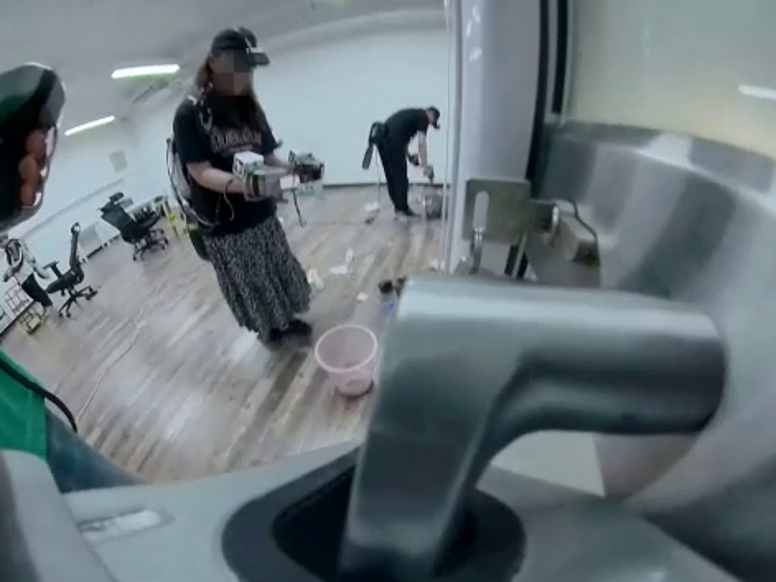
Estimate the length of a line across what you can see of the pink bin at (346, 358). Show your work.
True size ≈ 36.9 cm
Opposite edges: (346, 322), (346, 396)
Apparent size = 396 - 322 = 74 px
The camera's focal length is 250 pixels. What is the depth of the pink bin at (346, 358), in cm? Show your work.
Depth = focal length * true size / apparent size = 250 * 36.9 / 74 = 124.7 cm
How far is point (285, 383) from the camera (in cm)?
129.2
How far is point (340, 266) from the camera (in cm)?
214.0
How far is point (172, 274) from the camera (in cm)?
241.6
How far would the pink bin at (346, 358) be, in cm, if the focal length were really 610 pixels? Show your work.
Depth = focal length * true size / apparent size = 610 * 36.9 / 74 = 304.2 cm
